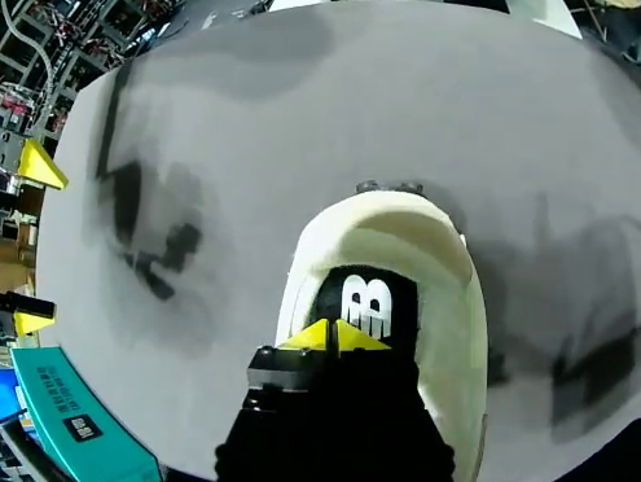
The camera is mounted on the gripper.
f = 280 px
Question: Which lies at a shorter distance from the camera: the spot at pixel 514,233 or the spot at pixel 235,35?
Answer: The spot at pixel 514,233.

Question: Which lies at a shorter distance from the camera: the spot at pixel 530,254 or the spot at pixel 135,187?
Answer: The spot at pixel 530,254.

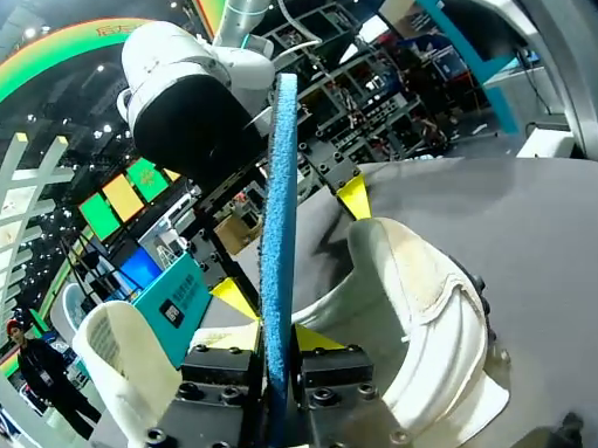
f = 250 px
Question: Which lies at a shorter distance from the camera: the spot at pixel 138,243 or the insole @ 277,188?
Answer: The insole @ 277,188.

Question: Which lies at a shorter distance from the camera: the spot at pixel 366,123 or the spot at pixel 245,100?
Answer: The spot at pixel 245,100.

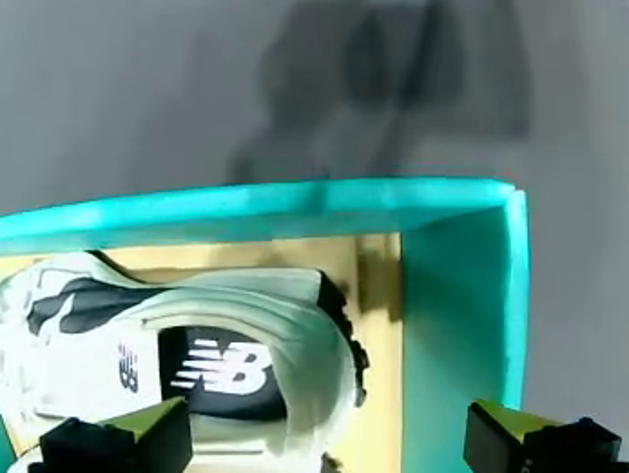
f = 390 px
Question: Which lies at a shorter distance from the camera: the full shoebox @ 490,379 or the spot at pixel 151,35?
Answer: The full shoebox @ 490,379.

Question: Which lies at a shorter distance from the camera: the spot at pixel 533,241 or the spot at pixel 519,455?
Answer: The spot at pixel 519,455.

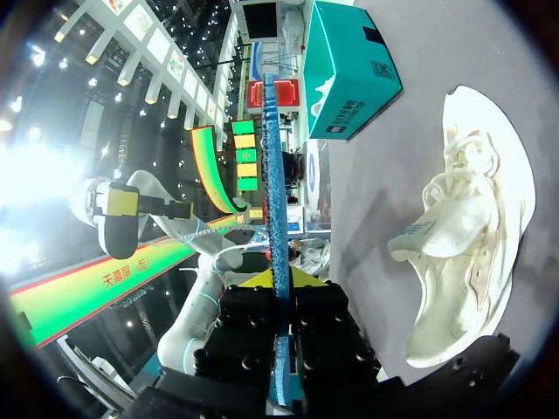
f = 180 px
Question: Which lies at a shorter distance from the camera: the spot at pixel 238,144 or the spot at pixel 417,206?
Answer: The spot at pixel 417,206.

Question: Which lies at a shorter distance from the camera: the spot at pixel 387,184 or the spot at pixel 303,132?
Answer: The spot at pixel 387,184.

